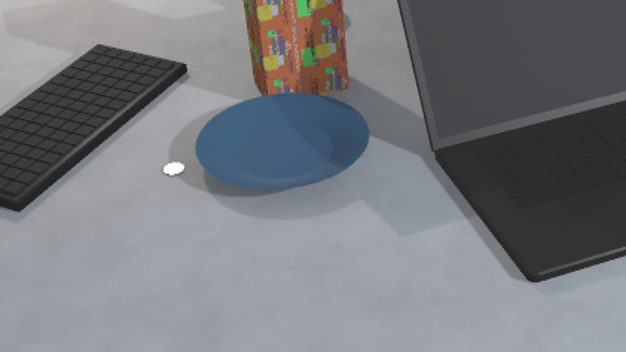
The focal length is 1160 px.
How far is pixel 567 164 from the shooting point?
1168mm

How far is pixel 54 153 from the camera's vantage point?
4.112 feet

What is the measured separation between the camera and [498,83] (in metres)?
1.224

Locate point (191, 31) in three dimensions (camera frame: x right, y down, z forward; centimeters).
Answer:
(-15.3, -18.2, 149.0)

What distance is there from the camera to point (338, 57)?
1.320 metres

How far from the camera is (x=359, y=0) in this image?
60.10 inches

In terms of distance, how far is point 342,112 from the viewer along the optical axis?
1.277m

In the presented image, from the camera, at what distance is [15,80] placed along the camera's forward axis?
4.665ft

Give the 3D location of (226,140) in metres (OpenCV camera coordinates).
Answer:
(-0.092, -0.038, 1.262)

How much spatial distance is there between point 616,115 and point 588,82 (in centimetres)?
4.8

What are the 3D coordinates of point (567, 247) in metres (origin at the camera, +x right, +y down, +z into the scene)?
(0.236, 0.066, 1.062)

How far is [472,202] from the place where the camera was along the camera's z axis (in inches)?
44.73

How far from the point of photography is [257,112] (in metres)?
1.298
